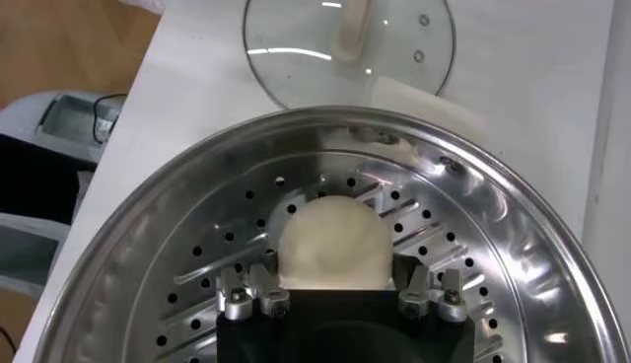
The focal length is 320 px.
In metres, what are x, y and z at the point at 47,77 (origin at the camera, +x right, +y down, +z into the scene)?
(-0.956, -0.371, 1.127)

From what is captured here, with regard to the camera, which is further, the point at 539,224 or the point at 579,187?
the point at 579,187

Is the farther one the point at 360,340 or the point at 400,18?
the point at 400,18

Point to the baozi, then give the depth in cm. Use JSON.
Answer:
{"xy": [332, 242], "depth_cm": 22.8}

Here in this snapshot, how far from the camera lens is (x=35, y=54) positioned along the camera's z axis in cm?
113.8

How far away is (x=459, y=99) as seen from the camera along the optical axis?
0.428m

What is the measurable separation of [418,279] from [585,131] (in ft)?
1.379

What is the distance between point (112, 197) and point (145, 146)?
0.072 meters

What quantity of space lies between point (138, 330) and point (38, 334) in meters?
0.243

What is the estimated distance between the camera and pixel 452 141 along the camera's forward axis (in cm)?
18.5

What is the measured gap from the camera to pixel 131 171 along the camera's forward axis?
39.0 centimetres

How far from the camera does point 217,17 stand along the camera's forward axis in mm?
429

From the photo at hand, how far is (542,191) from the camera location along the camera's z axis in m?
0.412

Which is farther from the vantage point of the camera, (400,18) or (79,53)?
(79,53)

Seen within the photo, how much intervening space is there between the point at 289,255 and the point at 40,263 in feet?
3.084

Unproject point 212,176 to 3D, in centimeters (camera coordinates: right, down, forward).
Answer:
(-7.4, -0.5, 22.3)

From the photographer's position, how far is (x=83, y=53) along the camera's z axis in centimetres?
114.9

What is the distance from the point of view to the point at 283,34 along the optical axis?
0.429 meters
